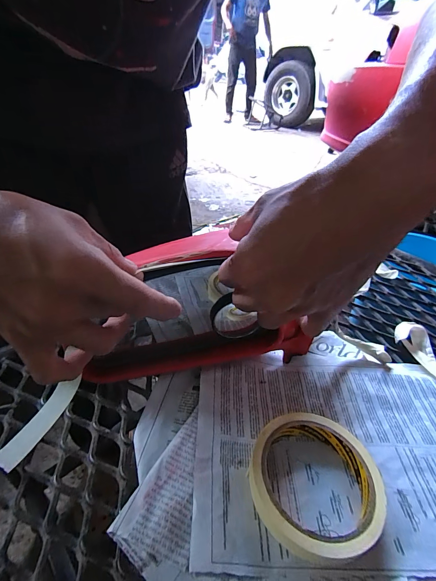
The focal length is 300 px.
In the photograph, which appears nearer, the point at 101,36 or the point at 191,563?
the point at 191,563

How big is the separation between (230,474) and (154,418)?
79 millimetres

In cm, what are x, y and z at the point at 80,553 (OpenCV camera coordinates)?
(-8.9, 17.0, 19.7)

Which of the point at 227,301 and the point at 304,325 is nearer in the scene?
the point at 304,325

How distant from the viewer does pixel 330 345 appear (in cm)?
36.0

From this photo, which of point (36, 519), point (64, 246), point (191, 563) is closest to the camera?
point (64, 246)

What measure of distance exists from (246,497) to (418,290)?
0.407 meters

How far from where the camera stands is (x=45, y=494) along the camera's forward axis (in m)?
0.222

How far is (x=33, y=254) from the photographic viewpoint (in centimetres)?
14.2

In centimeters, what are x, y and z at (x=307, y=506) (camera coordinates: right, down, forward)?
(6.7, 16.1, 22.6)

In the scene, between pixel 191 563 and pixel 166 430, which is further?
pixel 166 430

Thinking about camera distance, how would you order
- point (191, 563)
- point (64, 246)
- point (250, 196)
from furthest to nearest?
point (250, 196)
point (191, 563)
point (64, 246)

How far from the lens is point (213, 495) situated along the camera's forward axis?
222mm

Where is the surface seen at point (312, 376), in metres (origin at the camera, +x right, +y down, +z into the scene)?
(0.099, 0.091, 0.318)

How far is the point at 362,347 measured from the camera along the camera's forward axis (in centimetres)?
34.1

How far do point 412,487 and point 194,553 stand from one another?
0.177 meters

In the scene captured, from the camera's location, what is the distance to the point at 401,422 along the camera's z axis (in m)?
0.286

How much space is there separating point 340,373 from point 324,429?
0.270 ft

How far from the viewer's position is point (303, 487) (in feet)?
0.773

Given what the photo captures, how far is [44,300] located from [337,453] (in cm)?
25.4

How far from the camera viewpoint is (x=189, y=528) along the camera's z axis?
203 mm

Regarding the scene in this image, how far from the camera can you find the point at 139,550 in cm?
18.8
